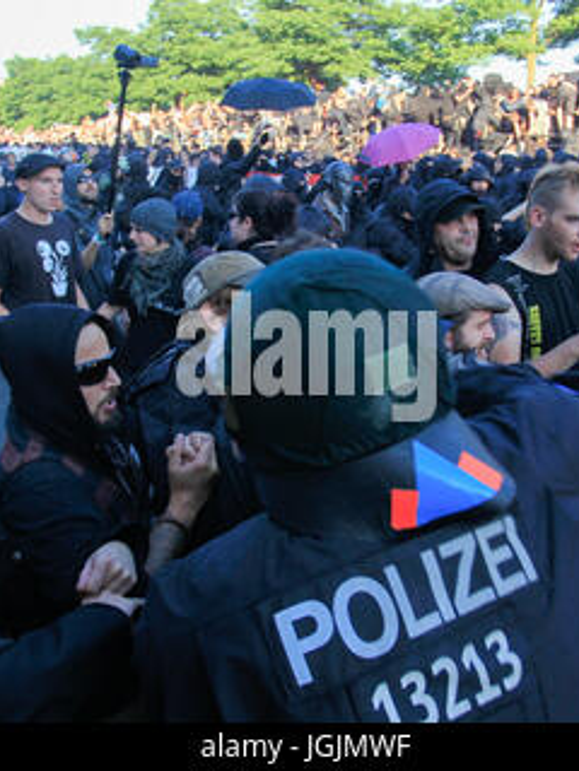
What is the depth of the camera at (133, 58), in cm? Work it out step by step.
Edges: (114, 49), (157, 66)
Actual size ≈ 35.6 cm
Apparent size = √((157 − 114)² + (66 − 49)²) = 46 px
Focal length ≈ 760 px
Depth = focal length × actual size ÷ apparent size = 760 × 35.6 ÷ 46 = 588.2 cm
